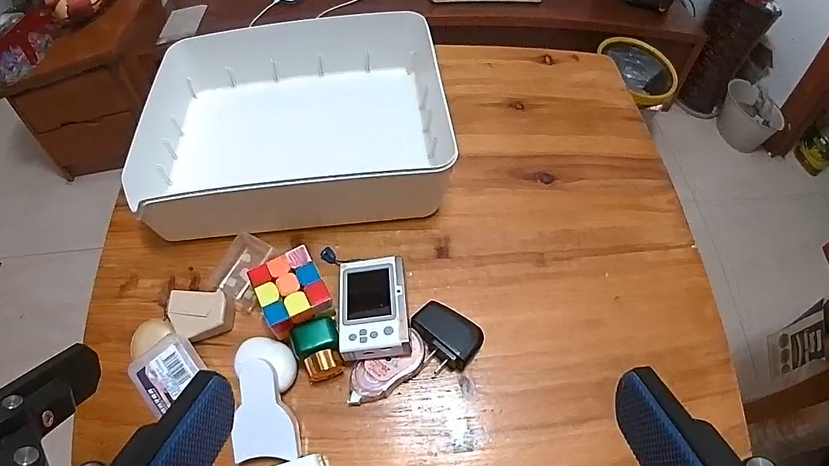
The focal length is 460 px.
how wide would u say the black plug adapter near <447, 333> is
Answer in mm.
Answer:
42mm
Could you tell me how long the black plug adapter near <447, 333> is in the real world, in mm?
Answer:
61mm
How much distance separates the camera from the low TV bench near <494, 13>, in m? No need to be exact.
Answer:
1.11m
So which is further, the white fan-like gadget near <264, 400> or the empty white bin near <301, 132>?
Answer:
The empty white bin
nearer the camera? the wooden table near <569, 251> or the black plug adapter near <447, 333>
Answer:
The black plug adapter
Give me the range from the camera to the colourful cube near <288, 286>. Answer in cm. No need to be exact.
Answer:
34cm
